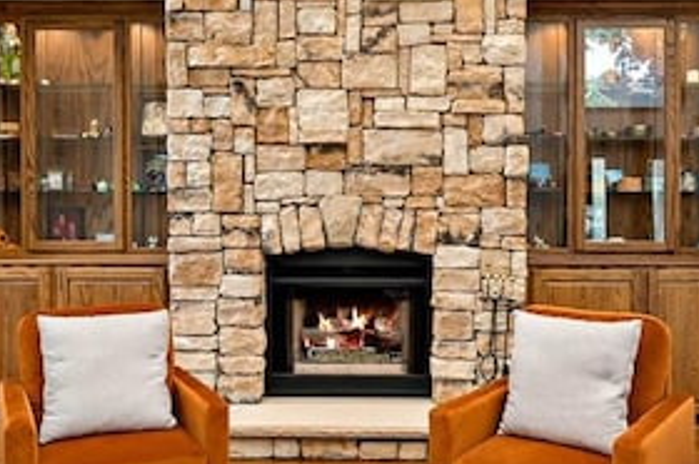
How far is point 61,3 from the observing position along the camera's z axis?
16.8ft

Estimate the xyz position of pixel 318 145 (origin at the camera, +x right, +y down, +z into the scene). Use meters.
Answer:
(-0.18, -0.50, 4.62)

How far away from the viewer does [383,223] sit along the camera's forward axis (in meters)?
4.64

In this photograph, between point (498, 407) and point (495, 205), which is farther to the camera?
point (495, 205)

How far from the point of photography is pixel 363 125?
4.62 m

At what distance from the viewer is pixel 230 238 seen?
4.63 metres

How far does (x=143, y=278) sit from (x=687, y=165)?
355cm

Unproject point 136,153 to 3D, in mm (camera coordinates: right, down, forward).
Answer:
(-1408, -520, 5261)

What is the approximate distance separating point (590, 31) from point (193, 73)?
256 cm

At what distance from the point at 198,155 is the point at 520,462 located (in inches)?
106

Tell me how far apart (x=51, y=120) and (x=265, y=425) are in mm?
2567

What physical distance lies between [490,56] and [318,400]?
2.22 meters

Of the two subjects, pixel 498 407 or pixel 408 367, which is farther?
pixel 408 367

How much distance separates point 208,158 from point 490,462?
2.60m

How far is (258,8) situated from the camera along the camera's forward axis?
4581 mm

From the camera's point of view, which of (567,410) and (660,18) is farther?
(660,18)

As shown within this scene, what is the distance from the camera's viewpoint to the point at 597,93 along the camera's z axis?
524 cm

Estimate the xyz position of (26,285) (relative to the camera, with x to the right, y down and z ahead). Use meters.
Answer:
(-1.96, 0.32, 4.85)

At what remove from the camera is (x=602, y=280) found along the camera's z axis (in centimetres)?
480

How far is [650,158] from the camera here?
5270 mm

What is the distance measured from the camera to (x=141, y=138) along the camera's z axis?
5272 mm
